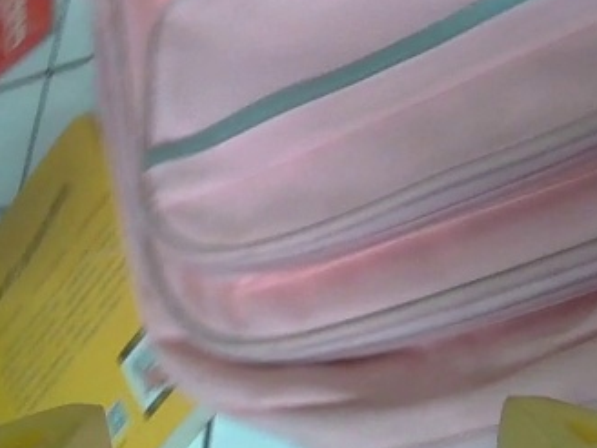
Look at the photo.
Input: Looking at this photo, what's the depth of the spot at x=95, y=141? (Unit: inches) Number only.
Output: 16.2
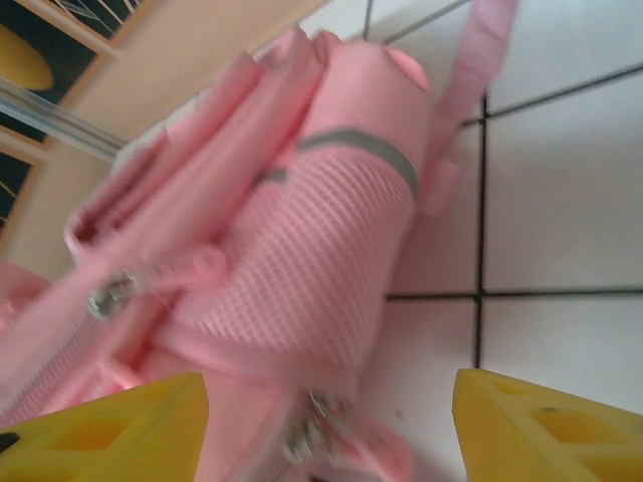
Input: Looking at this photo, what's the depth of the spot at x=562, y=234? (Unit: inches) Number only.
Output: 6.7
